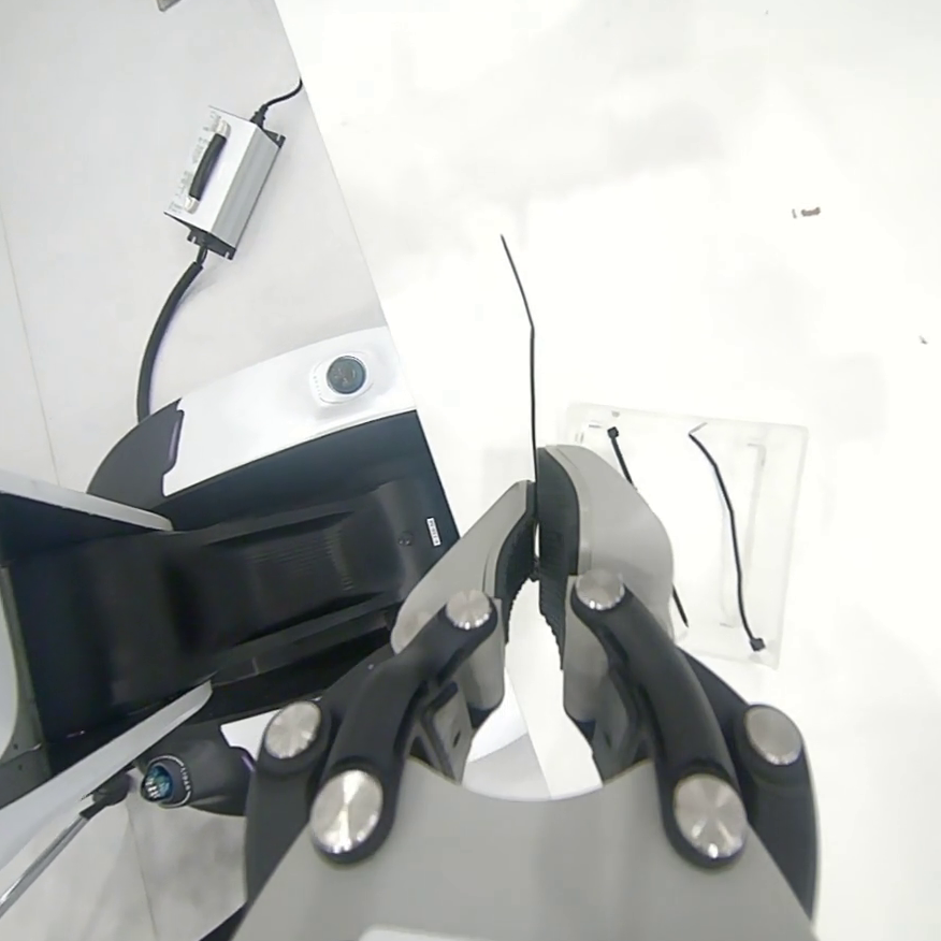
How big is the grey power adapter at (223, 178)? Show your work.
Actual size ≈ 28.0 cm
Edge pixels: (194, 244), (249, 120)
Size in the image = sqrt((249 - 194)^2 + (244 - 120)^2) = 136 px
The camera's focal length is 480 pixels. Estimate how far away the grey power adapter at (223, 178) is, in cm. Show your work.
Depth = focal length * actual size / size in the image = 480 * 28.0 / 136 = 98.8 cm
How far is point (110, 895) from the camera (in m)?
1.03
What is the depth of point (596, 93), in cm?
24.3
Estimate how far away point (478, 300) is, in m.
0.25
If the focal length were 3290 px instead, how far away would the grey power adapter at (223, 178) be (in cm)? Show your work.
Depth = focal length * actual size / size in the image = 3290 * 28.0 / 136 = 677.4 cm
